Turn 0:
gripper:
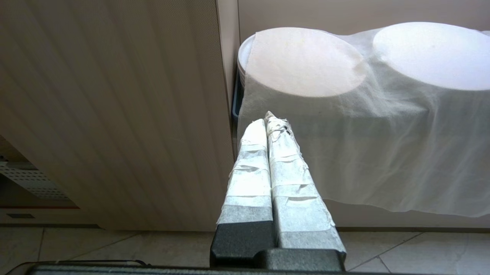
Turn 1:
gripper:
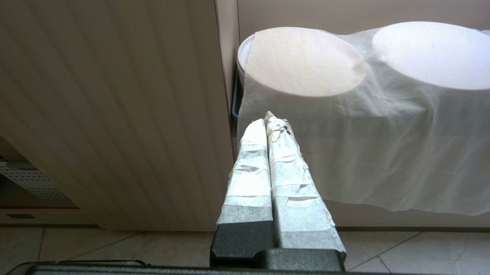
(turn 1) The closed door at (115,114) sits 38.9 centimetres from the camera.
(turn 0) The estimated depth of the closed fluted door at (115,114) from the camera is 39.1 centimetres.
